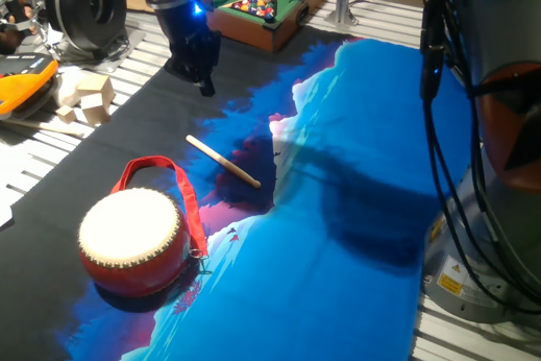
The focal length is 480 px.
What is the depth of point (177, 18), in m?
0.70
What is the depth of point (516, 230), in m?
0.64
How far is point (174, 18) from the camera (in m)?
0.70
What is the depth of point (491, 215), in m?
0.66
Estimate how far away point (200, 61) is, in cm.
77.6
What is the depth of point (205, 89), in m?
0.82
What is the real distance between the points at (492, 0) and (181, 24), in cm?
43.2
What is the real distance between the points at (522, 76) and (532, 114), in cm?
3.8
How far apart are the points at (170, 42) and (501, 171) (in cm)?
50.5
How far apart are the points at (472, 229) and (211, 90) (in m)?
0.48
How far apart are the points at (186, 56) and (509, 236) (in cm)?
54.0
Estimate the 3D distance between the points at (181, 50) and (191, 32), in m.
0.03
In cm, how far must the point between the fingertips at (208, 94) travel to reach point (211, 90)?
0.9
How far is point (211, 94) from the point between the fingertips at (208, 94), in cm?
1.3
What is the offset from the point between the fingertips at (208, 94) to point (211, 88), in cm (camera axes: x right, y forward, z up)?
0.5, -0.9, 0.9
